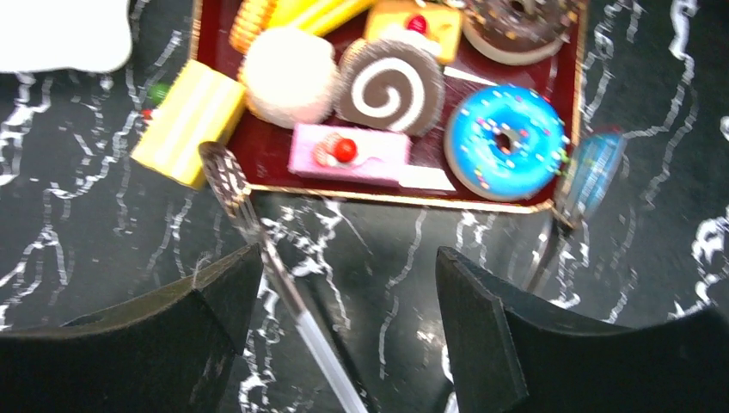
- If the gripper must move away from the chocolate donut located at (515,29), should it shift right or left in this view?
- Left
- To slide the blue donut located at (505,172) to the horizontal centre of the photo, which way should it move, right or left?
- Left
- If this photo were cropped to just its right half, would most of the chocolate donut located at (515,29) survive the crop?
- Yes
